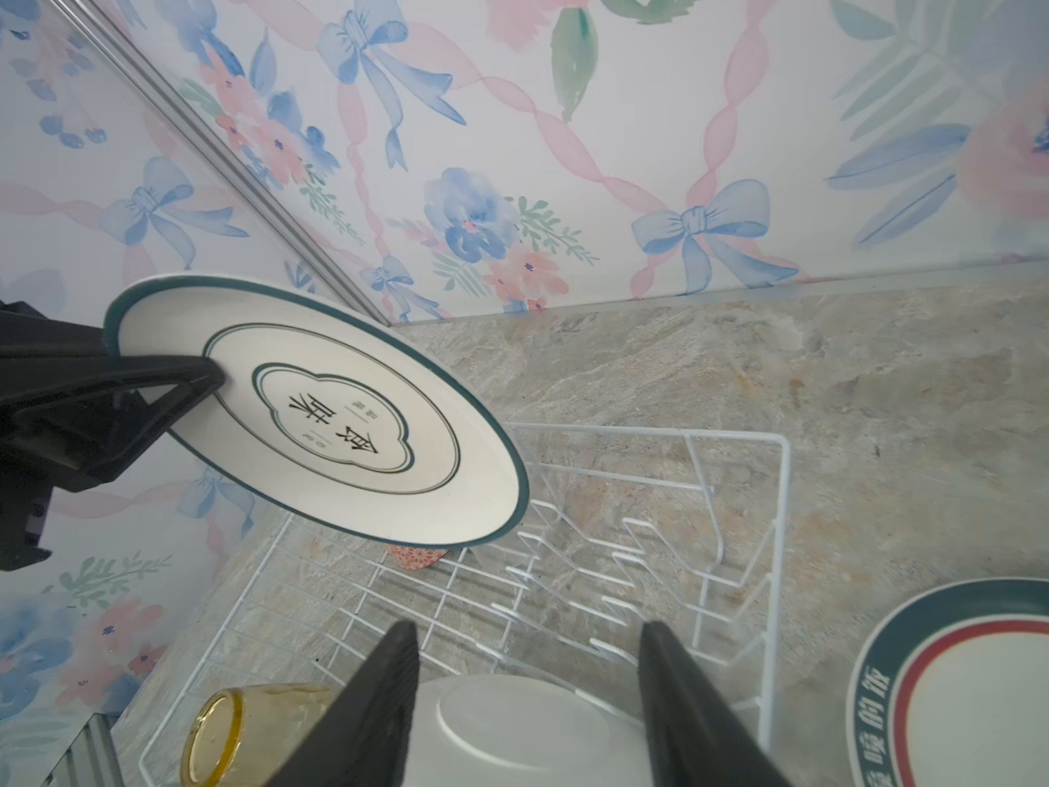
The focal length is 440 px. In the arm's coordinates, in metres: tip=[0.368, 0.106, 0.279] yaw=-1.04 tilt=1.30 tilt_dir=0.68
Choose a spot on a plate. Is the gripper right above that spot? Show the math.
Plate: at (340, 424)
Spot straight below the gripper: below the image
Gap right in the image ≈ -0.097 m
Gap up in the image ≈ 0.104 m
Image right, in the arm's axes = (cos(yaw), sin(yaw)) = (cos(-1.04), sin(-1.04)) = (0.506, -0.862)
Image up, in the arm's axes = (-sin(yaw), cos(yaw)) = (0.862, 0.506)
Move = gap right × image right + gap up × image up = -0.097 × (0.506, -0.862) + 0.104 × (0.862, 0.506) = (0.041, 0.136) m
Goal = tip + move = (0.368, 0.106) + (0.041, 0.136) = (0.409, 0.242) m
Distance to move = √(0.041² + 0.136²) = 0.142 m
Lined up (within 0.02 m)? 0.142 ≥ 0.02, so no
